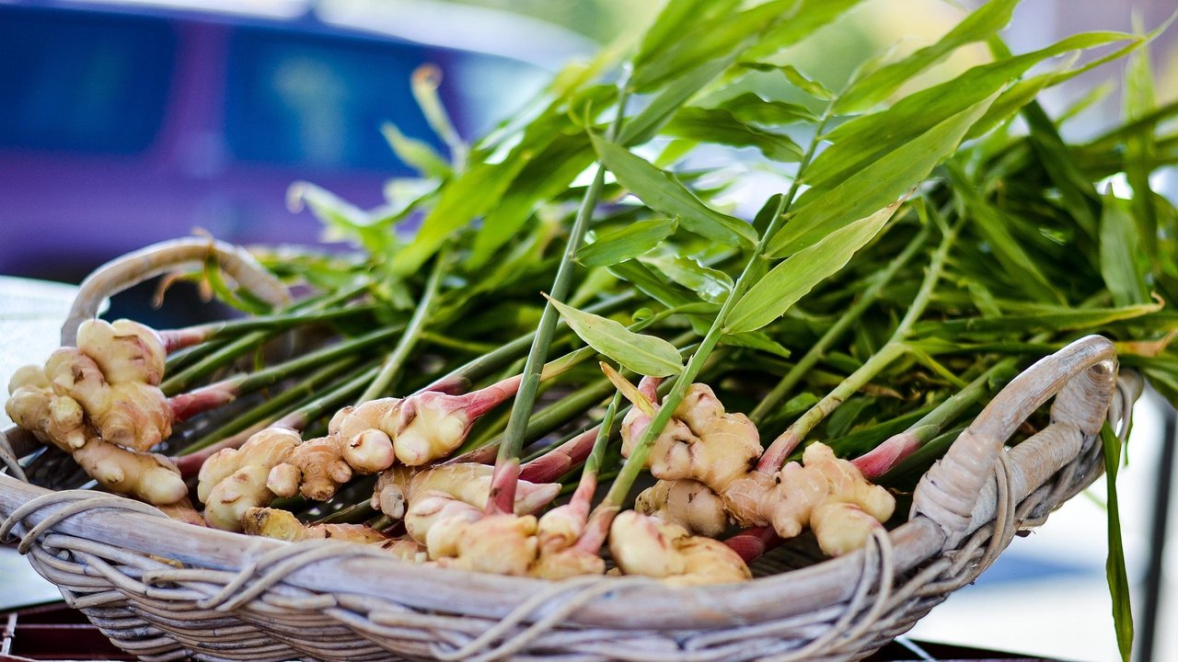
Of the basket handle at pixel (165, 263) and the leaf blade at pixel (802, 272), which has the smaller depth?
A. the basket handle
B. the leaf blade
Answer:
B.
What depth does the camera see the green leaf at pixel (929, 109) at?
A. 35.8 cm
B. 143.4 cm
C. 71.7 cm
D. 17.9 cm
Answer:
C.
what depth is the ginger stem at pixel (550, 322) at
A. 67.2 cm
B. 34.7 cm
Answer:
A.
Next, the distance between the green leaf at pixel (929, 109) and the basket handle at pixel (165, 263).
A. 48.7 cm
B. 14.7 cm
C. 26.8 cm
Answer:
A.
